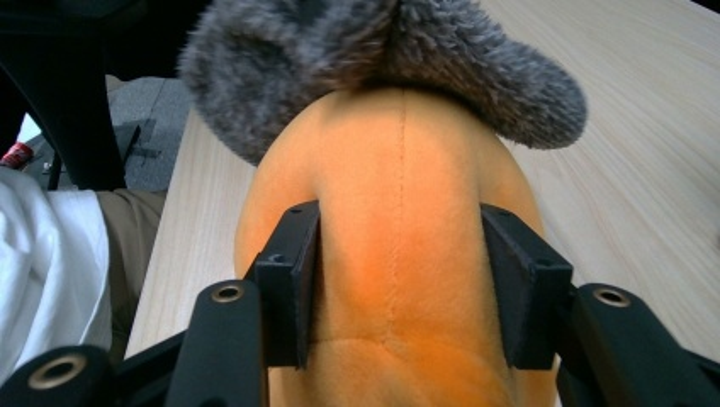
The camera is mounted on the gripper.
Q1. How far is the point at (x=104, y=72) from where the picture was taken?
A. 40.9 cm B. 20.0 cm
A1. A

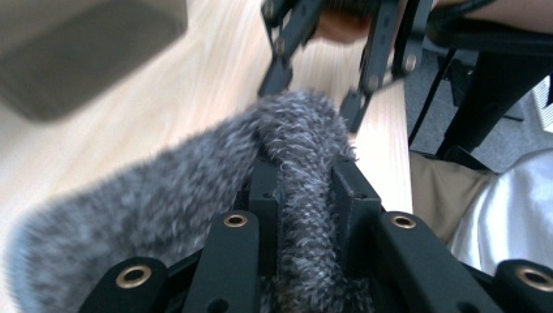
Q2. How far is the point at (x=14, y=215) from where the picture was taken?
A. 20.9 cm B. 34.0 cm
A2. A

